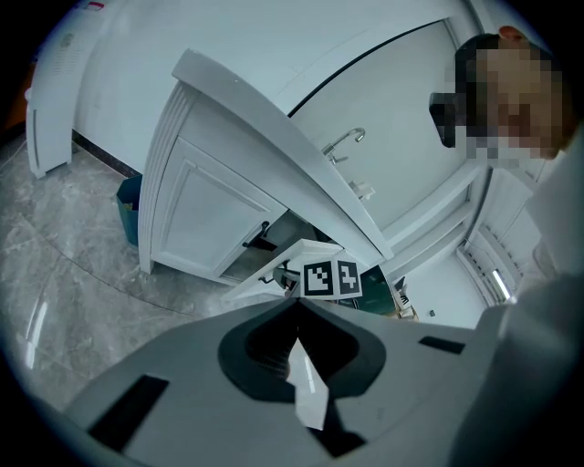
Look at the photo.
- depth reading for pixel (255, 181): 27.3 cm
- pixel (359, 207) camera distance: 34.2 cm
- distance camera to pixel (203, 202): 28.8 cm
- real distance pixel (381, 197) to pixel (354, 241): 98.4 cm
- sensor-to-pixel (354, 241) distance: 48.2 cm
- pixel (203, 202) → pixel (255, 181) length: 13.9 cm
